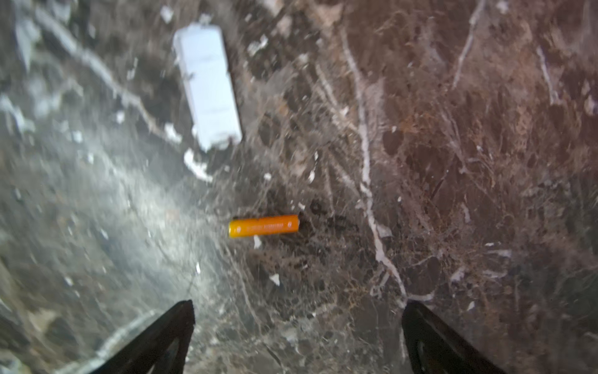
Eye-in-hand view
(1) The battery or the cover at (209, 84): which one is nearer the fingertips?
Solution: The battery.
